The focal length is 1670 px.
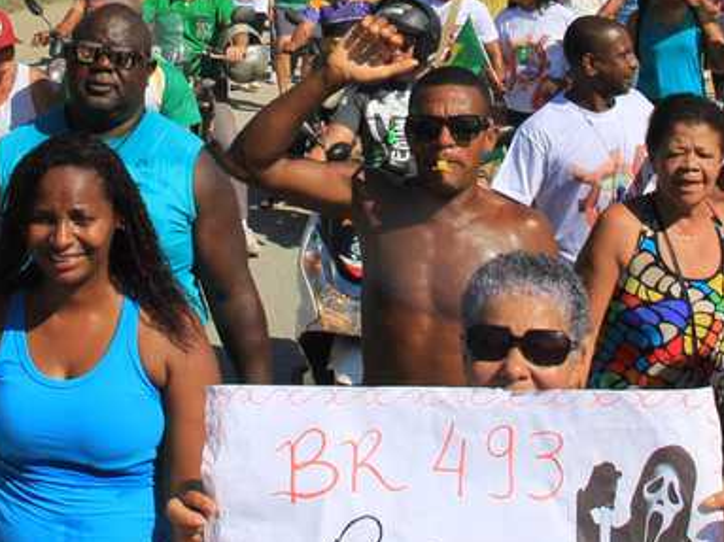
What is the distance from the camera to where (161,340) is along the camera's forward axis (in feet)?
11.7

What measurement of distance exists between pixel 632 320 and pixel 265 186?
1.12 metres

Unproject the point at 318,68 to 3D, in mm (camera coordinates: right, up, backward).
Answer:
(-118, 551, -4540)

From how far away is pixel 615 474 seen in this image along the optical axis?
121 inches

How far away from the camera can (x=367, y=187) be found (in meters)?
4.47

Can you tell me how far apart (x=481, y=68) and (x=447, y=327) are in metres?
4.97

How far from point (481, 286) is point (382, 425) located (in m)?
0.44

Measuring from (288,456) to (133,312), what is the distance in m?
0.65

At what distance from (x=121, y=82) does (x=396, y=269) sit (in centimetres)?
99

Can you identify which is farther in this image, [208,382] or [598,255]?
[598,255]

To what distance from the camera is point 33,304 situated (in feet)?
11.8

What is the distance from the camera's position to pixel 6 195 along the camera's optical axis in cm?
378

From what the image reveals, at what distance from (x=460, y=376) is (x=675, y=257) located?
3.06ft

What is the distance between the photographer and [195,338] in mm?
3604

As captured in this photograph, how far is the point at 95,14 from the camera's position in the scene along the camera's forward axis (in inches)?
188

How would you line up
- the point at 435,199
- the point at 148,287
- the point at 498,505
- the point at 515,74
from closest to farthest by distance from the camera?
the point at 498,505, the point at 148,287, the point at 435,199, the point at 515,74

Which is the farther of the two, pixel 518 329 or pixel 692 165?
pixel 692 165

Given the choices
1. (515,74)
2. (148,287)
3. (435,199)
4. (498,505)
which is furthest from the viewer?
(515,74)

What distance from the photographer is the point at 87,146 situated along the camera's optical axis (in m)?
3.69

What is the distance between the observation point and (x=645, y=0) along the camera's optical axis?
928 centimetres

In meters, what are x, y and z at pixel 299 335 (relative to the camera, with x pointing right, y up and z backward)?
(-0.24, -0.24, -6.40)

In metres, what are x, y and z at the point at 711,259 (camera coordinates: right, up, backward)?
(1.02, 0.03, -4.80)

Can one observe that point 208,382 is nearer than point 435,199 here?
Yes
